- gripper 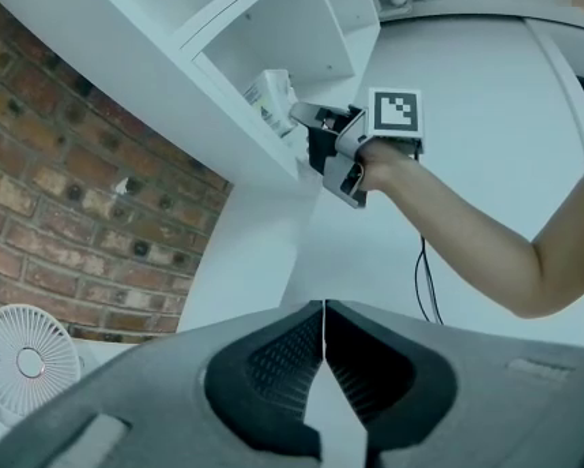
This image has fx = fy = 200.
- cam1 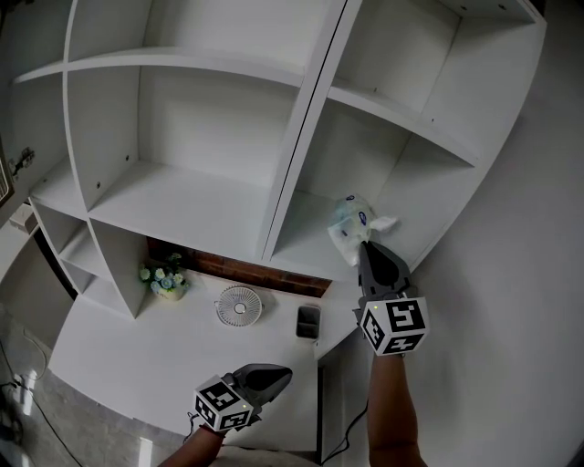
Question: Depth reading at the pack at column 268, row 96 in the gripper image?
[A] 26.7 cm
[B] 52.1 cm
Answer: A

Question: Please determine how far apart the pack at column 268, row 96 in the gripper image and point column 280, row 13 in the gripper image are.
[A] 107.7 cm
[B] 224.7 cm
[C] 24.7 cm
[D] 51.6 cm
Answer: C

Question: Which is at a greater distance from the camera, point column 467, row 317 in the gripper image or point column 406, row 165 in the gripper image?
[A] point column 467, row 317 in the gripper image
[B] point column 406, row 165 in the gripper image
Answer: A

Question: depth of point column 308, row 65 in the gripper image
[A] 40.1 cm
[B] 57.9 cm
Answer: A

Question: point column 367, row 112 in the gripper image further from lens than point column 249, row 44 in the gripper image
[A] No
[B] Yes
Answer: A

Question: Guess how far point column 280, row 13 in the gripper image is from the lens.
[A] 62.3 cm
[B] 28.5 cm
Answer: B

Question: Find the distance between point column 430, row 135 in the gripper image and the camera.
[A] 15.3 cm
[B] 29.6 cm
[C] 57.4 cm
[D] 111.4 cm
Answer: C

